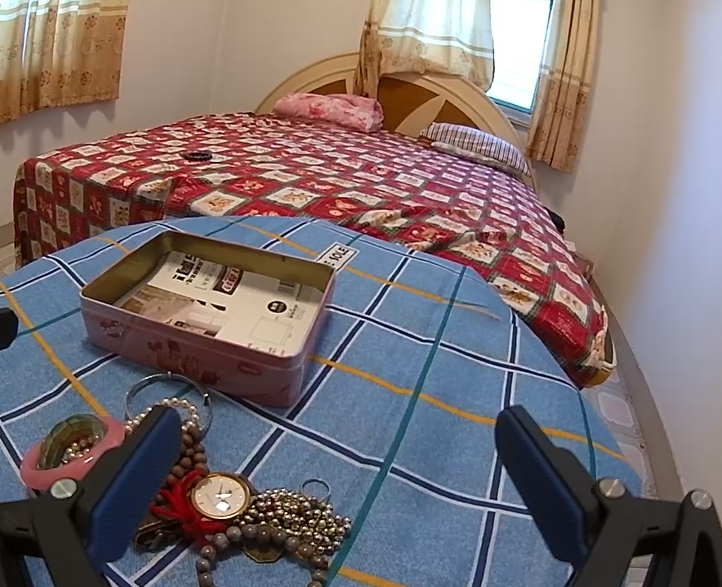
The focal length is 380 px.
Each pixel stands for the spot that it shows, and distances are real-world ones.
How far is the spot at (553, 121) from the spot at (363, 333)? Approximately 87.2 in.
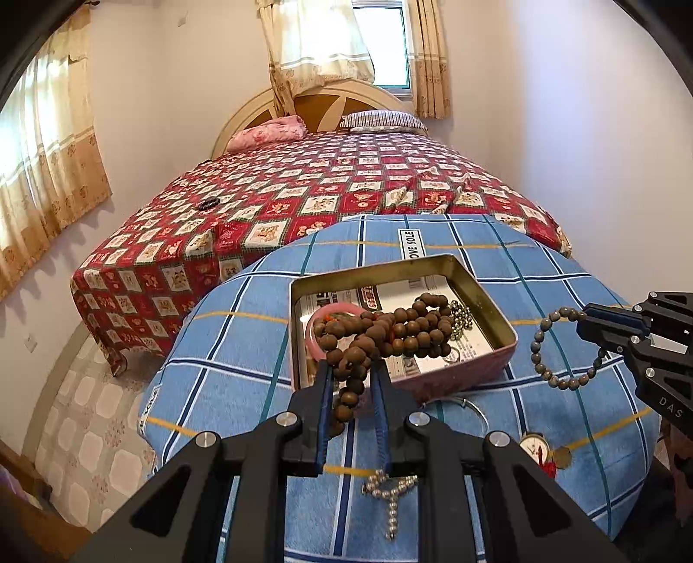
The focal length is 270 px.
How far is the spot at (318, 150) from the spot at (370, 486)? Approximately 55.4 in.
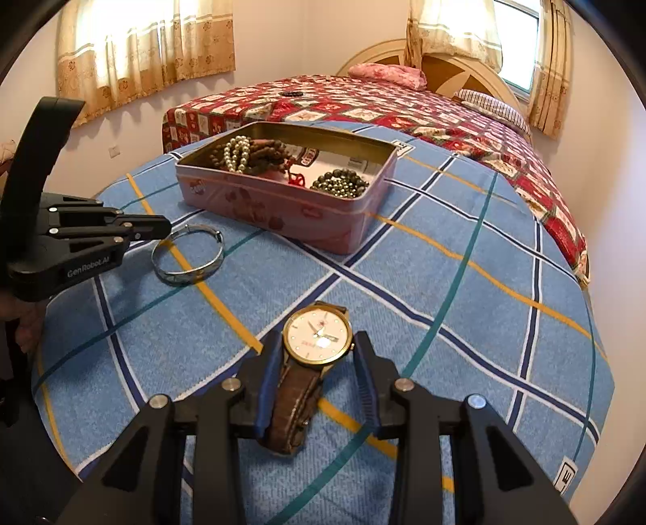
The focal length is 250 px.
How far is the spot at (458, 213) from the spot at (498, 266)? Approximately 3.1 in.
